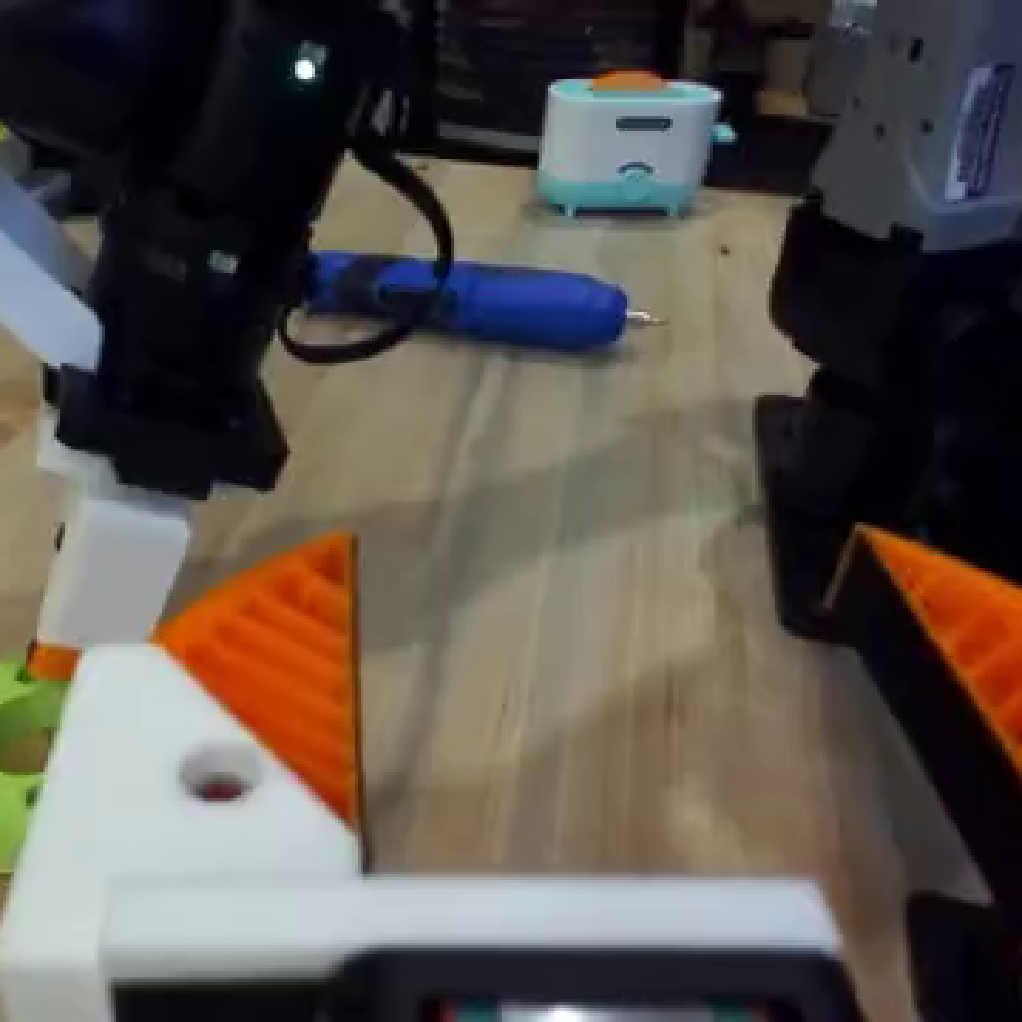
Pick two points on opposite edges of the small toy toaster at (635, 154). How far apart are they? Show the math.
Actual size ≈ 10.6 cm
Endpoints: (635, 72), (635, 208)
Size in the image = 208 - 72 = 136 px
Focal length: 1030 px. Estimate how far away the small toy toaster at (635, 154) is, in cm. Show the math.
Depth = focal length × actual size / size in the image = 1030 × 10.6 / 136 = 80.3 cm
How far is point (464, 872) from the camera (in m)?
0.33
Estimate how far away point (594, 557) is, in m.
0.47
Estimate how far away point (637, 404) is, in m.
0.59
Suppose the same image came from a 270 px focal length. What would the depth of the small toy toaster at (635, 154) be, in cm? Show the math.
Depth = focal length × actual size / size in the image = 270 × 10.6 / 136 = 21.0 cm
